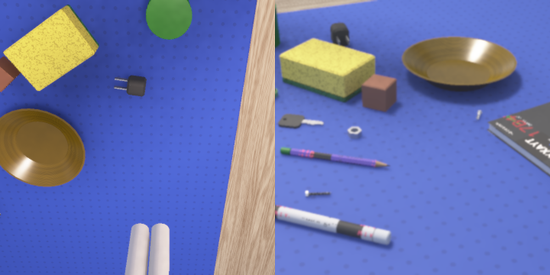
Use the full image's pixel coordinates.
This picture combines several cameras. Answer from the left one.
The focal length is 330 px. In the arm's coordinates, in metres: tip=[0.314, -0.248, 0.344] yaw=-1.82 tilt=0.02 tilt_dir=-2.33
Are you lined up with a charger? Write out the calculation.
Charger: at (133, 85)
Going straight down, the gripper lands at: (162, 33)
Offset right in the picture ≈ -0.038 m
Offset up in the picture ≈ -0.060 m
Picture right, in the arm's axes = (cos(yaw), sin(yaw)) = (cos(-1.82), sin(-1.82)) = (-0.247, -0.969)
Picture up, in the arm's axes = (-sin(yaw), cos(yaw)) = (0.969, -0.247)
Move = offset right × picture right + offset up × picture up = -0.038 × (-0.247, -0.969) + (-0.060) × (0.969, -0.247) = (-0.049, 0.052) m
Goal = tip + move = (0.314, -0.248) + (-0.049, 0.052) = (0.265, -0.196) m
Distance to move = √((-0.049)² + 0.052²) = 0.071 m
Lined up (within 0.02 m)? 0.071 ≥ 0.02, so no
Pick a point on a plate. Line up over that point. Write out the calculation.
Plate: at (37, 148)
Going straight down, the gripper lands at: (162, 33)
Offset right in the picture ≈ -0.200 m
Offset up in the picture ≈ -0.173 m
Picture right, in the arm's axes = (cos(yaw), sin(yaw)) = (cos(-1.82), sin(-1.82)) = (-0.247, -0.969)
Picture up, in the arm's axes = (-sin(yaw), cos(yaw)) = (0.969, -0.247)
Move = offset right × picture right + offset up × picture up = -0.200 × (-0.247, -0.969) + (-0.173) × (0.969, -0.247) = (-0.118, 0.237) m
Goal = tip + move = (0.314, -0.248) + (-0.118, 0.237) = (0.196, -0.011) m
Distance to move = √((-0.118)² + 0.237²) = 0.265 m
Lined up already (within 0.02 m)? 0.265 ≥ 0.02, so no
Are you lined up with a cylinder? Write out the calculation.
Cylinder: at (169, 17)
Going straight down, the gripper lands at: (162, 33)
Offset right in the picture ≈ 0.010 m
Offset up in the picture ≈ 0.030 m
Picture right, in the arm's axes = (cos(yaw), sin(yaw)) = (cos(-1.82), sin(-1.82)) = (-0.247, -0.969)
Picture up, in the arm's axes = (-sin(yaw), cos(yaw)) = (0.969, -0.247)
Move = offset right × picture right + offset up × picture up = 0.010 × (-0.247, -0.969) + 0.030 × (0.969, -0.247) = (0.027, -0.017) m
Goal = tip + move = (0.314, -0.248) + (0.027, -0.017) = (0.341, -0.265) m
Distance to move = √(0.027² + (-0.017)²) = 0.032 m
Lined up (within 0.02 m)? 0.032 ≥ 0.02, so no
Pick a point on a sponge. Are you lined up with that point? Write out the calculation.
Sponge: at (53, 48)
Going straight down, the gripper lands at: (162, 33)
Offset right in the picture ≈ -0.133 m
Offset up in the picture ≈ -0.007 m
Picture right, in the arm's axes = (cos(yaw), sin(yaw)) = (cos(-1.82), sin(-1.82)) = (-0.247, -0.969)
Picture up, in the arm's axes = (-sin(yaw), cos(yaw)) = (0.969, -0.247)
Move = offset right × picture right + offset up × picture up = -0.133 × (-0.247, -0.969) + (-0.007) × (0.969, -0.247) = (0.026, 0.131) m
Goal = tip + move = (0.314, -0.248) + (0.026, 0.131) = (0.340, -0.117) m
Distance to move = √(0.026² + 0.131²) = 0.134 m
Lined up (within 0.02 m)? 0.134 ≥ 0.02, so no
